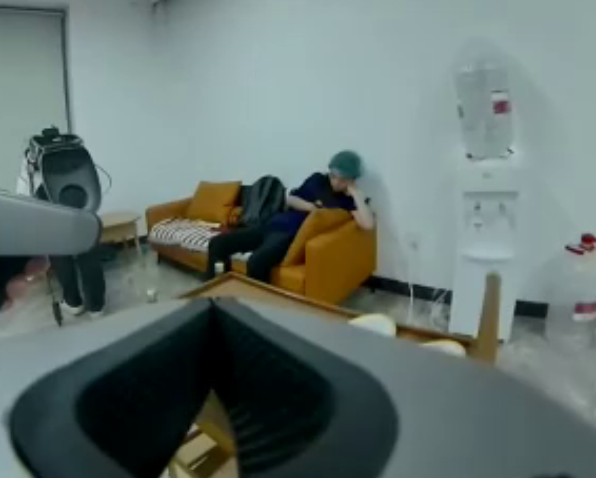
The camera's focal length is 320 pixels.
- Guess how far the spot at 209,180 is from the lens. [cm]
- around 289 cm
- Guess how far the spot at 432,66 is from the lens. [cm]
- around 154 cm
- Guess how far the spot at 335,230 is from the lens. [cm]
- around 172 cm
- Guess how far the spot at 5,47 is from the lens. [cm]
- around 169 cm
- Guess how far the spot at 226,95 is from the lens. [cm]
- around 246 cm
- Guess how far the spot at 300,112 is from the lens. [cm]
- around 212 cm
